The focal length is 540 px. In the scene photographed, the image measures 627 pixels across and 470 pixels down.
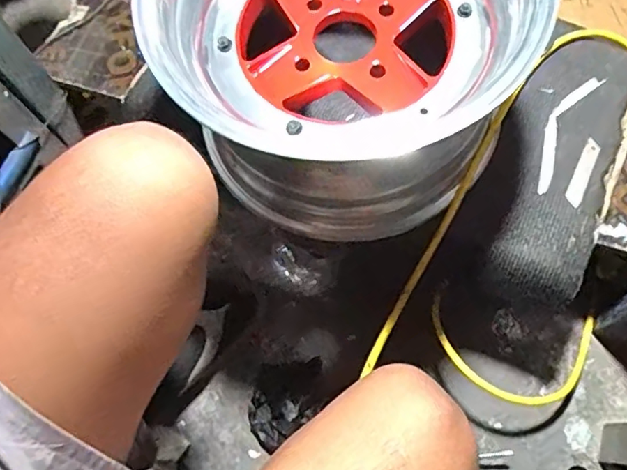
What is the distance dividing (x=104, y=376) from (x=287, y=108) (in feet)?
1.001

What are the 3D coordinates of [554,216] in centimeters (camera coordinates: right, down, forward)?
(27.2, -2.2, 60.4)

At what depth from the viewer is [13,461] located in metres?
0.327

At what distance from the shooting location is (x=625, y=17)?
2.745ft

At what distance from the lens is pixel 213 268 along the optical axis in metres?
0.733

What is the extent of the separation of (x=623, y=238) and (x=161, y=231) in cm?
52.8

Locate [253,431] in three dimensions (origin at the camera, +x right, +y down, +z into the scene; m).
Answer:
(-0.076, 0.250, 0.730)

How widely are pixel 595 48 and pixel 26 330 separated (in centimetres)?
72.6

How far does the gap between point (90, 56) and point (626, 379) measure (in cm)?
85.5

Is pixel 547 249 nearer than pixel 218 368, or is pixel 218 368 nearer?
pixel 547 249

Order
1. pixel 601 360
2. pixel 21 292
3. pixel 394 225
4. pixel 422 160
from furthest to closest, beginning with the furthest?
pixel 601 360 > pixel 394 225 > pixel 422 160 > pixel 21 292

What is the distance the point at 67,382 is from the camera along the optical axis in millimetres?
329

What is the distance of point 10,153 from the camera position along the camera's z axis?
721mm

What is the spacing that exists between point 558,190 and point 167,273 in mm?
469

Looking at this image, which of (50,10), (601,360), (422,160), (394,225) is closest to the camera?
(422,160)

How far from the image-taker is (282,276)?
75.3 centimetres

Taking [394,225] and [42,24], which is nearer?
[394,225]

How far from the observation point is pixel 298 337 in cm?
76.5

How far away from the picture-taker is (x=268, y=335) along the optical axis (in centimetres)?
76.1

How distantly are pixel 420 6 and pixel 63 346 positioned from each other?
465mm

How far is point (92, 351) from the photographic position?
328 mm

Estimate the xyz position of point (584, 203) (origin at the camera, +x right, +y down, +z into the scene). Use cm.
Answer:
(30.7, -3.6, 60.4)

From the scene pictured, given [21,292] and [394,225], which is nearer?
[21,292]
